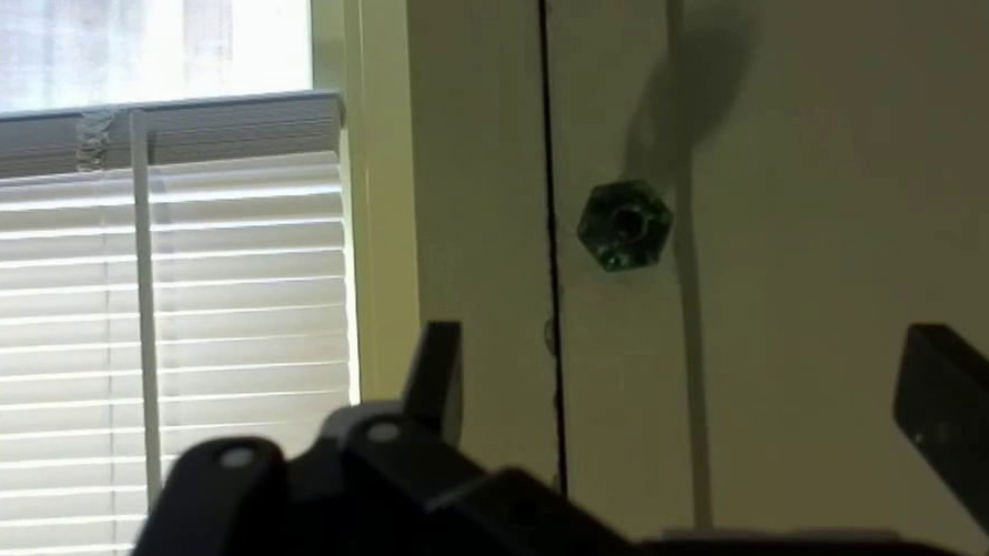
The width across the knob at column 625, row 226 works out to 3.0 cm.
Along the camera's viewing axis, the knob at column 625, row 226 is 25.5 cm out.
